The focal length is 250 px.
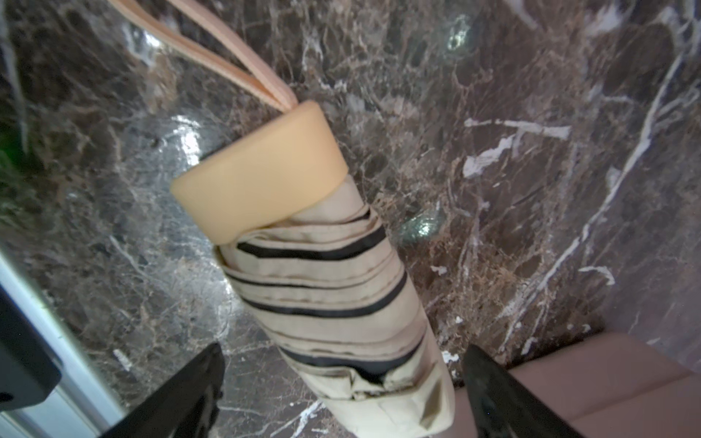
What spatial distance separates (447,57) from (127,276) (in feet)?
0.498

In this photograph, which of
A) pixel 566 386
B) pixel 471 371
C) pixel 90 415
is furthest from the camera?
pixel 566 386

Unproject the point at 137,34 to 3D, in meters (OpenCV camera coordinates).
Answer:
(-0.060, -0.051, 0.072)

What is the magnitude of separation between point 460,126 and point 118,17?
0.389ft

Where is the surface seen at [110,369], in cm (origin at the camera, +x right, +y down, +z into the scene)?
(-11.7, 7.2, 12.4)

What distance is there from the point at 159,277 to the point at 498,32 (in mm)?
163

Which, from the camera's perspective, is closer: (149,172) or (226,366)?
(149,172)

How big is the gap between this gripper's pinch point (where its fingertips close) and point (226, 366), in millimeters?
82

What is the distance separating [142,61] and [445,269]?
151mm

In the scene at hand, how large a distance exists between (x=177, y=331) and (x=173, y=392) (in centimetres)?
6.4

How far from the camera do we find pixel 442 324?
0.514 feet

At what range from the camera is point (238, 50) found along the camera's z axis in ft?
0.245

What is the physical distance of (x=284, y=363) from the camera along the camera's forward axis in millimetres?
145

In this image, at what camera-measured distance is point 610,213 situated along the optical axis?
0.141m

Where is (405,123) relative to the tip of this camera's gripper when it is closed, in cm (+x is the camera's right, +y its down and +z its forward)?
(2.5, -8.6, 0.2)

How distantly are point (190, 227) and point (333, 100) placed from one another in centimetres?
7.4

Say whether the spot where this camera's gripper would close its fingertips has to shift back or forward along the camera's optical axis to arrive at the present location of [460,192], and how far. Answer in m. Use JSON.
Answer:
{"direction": "forward", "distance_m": 0.021}

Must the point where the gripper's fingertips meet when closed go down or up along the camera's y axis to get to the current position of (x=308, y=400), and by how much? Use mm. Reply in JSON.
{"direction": "down", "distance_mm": 65}

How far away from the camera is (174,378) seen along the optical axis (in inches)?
2.85

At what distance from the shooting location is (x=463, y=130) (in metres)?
0.103

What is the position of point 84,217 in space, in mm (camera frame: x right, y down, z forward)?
(-96, 0, 91)

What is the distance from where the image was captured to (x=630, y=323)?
0.659 ft

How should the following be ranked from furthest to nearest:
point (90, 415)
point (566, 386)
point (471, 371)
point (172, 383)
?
point (566, 386), point (90, 415), point (471, 371), point (172, 383)

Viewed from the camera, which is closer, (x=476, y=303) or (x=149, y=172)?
(x=149, y=172)

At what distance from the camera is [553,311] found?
0.173 m

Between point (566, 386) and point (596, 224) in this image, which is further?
point (566, 386)

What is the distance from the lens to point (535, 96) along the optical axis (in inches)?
4.03
